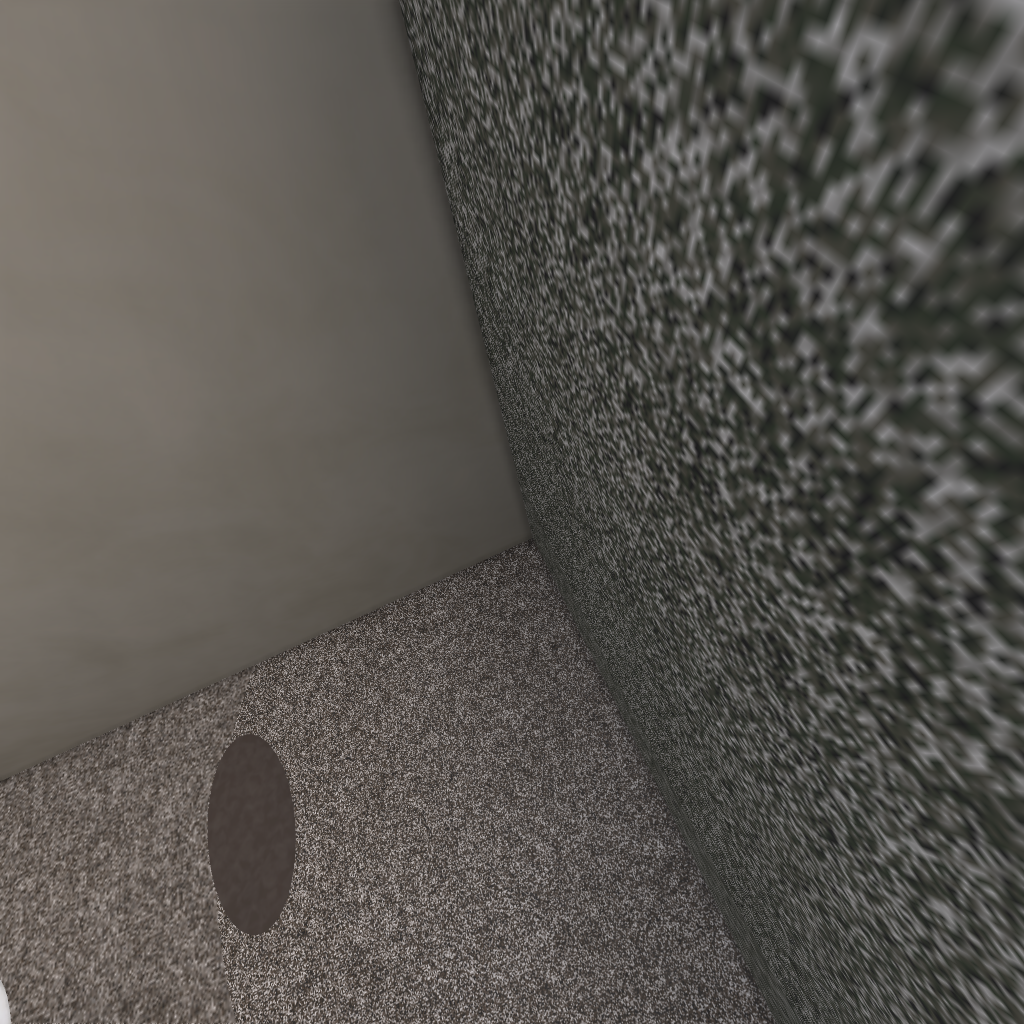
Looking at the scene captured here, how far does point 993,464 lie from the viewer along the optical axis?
0.541 feet

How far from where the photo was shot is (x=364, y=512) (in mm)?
1473

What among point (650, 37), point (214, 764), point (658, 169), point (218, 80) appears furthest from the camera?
point (214, 764)

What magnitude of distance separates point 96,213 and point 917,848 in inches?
44.78

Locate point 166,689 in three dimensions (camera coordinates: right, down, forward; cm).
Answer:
(-149.0, 76.5, 194.1)

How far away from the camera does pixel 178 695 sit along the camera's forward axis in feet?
6.685

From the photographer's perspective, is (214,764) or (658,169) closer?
(658,169)

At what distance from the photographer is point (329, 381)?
1017mm

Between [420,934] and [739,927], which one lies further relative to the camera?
[420,934]

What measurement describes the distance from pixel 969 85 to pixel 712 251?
126 millimetres

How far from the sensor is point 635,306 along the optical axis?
0.356 meters

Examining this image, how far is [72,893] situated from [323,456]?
215.5 centimetres

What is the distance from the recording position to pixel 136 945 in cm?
167.9

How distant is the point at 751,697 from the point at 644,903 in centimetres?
157.0

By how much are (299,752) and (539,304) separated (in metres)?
2.065

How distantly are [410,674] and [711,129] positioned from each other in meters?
2.052

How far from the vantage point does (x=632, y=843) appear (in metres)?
1.610

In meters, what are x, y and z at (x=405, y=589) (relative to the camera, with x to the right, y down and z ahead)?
(-0.494, 0.359, 2.087)

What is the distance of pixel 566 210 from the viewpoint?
1.301 ft

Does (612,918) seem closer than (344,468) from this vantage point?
No

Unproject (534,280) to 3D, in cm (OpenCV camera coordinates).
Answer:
(2.8, -28.6, 55.6)

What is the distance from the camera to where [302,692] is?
201.1 centimetres

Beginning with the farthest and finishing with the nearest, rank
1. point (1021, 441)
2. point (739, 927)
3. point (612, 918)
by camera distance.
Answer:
1. point (612, 918)
2. point (739, 927)
3. point (1021, 441)
